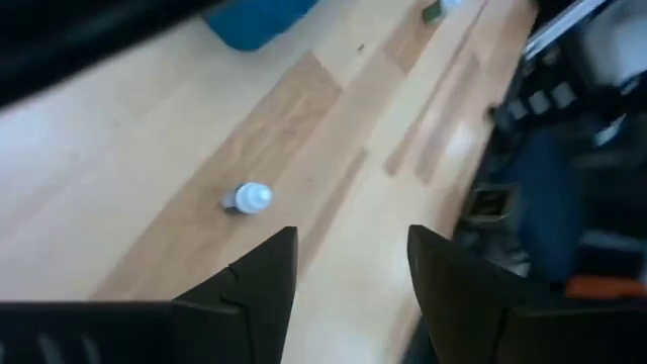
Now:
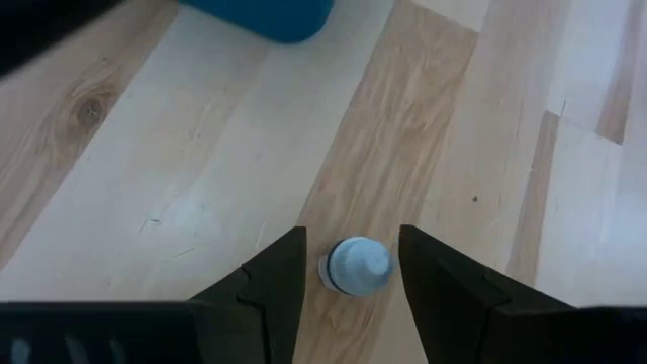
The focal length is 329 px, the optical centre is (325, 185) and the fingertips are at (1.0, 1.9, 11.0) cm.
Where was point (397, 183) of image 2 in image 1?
[272, 157]
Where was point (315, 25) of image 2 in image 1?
[257, 45]
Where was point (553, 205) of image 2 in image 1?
[348, 197]
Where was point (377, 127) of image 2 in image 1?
[269, 122]
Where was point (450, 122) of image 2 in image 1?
[311, 135]
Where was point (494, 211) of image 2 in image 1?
[318, 190]
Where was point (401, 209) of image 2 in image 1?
[270, 171]
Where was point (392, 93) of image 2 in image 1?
[285, 105]
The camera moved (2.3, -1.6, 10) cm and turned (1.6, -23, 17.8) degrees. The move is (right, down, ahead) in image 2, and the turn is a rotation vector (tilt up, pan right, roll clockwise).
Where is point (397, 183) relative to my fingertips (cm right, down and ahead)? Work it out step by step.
Match in image 1: (272, 157)
Lens distortion: small
Without the rotation = (272, 157) rotated by (-1.6, 23, -17.8) degrees = (399, 163)
Disparity in y = 163 - 183 = -20 px
Pixels from centre = 163 - 185 = -22 px
Depth = (focal length · move down - pixels from centre · move ahead) / disparity = (329 · (-1.6) - (-22) · 10) / (-20) = (-526.4 - (-220)) / (-20) = -306.4 / (-20) = 15.3 cm
Right of the camera = (x - centre x) · depth / focal length = (397 - 325) · 15.3 / 329 = 3.3 cm
Down from the camera = (y - centre y) · depth / focal length = (183 - 185) · 15.3 / 329 = -0.1 cm
Offset = (right, down, depth) - fingertips = (3.3, -0.1, 15.3) - (1.0, 1.9, 11.0) = (2.3, -2.0, 4.3) cm
Between the fingers? no
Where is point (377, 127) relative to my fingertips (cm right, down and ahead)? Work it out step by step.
Match in image 1: (269, 122)
Lens distortion: small
Without the rotation = (269, 122) rotated by (-1.6, 23, -17.8) degrees = (385, 131)
Disparity in x = 385 - 377 = 8 px, too small to triangulate
Depth ≈ 14.9 cm
Right of the camera = (x - centre x) · depth / focal length = (377 - 325) · 14.9 / 329 = 2.4 cm
Down from the camera = (y - centre y) · depth / focal length = (127 - 185) · 14.9 / 329 = -2.6 cm
Offset = (right, down, depth) - fingertips = (2.4, -2.6, 14.9) - (1.0, 1.9, 11.0) = (1.4, -4.5, 3.9) cm
Between the fingers? no
